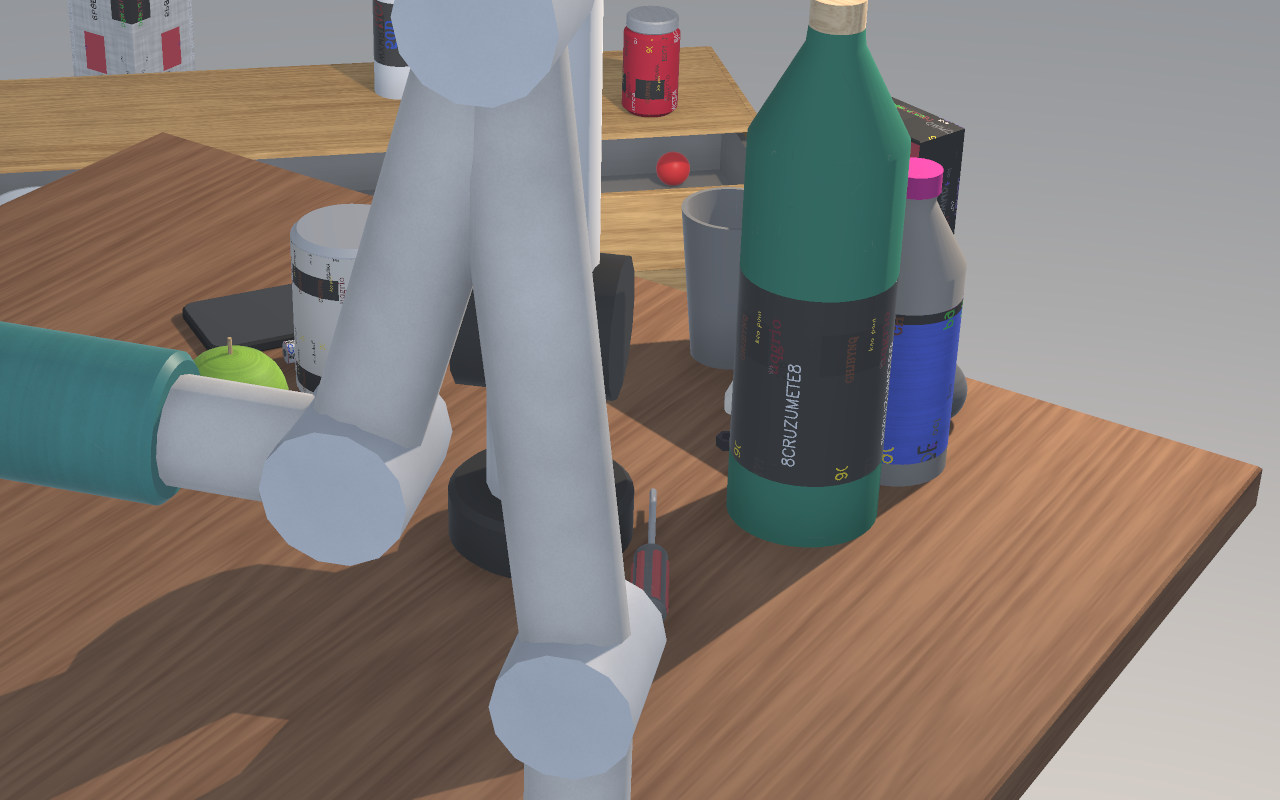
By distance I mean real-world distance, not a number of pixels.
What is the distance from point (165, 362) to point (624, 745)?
0.219 m

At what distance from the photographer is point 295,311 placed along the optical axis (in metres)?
1.466

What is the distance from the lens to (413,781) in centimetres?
116.0

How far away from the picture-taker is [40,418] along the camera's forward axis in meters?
0.870

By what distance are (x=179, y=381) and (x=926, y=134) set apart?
2.169 feet

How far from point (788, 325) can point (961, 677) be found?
20.9 cm

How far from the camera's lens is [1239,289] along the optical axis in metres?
3.576

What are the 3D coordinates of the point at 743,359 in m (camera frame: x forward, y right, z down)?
(1.328, 0.057, -0.022)

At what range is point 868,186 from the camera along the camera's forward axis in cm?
125.4

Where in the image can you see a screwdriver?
[652, 565]

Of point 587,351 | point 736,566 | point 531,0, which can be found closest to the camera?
point 531,0

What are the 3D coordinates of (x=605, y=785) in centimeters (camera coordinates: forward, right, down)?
(90.9, -1.3, 14.6)

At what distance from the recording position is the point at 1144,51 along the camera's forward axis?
14.625 feet

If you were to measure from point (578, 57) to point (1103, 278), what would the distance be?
2515mm

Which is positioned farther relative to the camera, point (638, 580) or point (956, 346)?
point (956, 346)

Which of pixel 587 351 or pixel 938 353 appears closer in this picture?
pixel 587 351

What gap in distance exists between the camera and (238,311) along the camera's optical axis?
61.98 inches

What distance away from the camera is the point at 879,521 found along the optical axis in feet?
4.540
